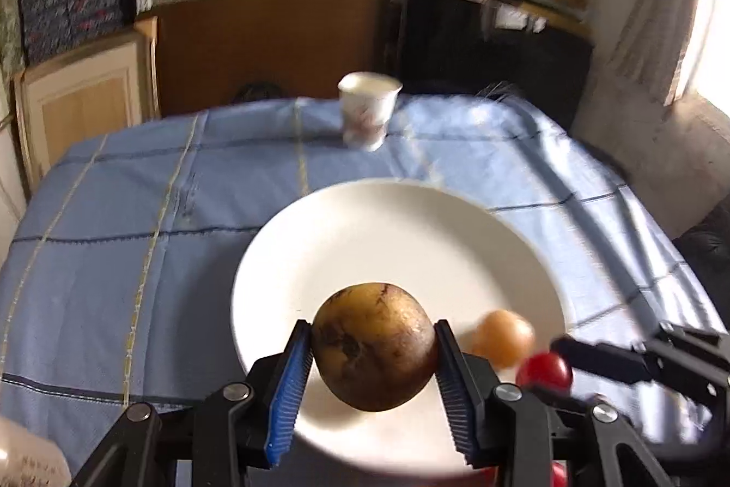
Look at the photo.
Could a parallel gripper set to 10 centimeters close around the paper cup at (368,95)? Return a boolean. true
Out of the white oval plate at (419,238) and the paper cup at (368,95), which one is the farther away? Of the white oval plate at (419,238) and the paper cup at (368,95), the more distant from the viewpoint is the paper cup.
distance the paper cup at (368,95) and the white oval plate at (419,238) A string stretched from the paper cup at (368,95) to the white oval plate at (419,238) would measure 18.0 centimeters.
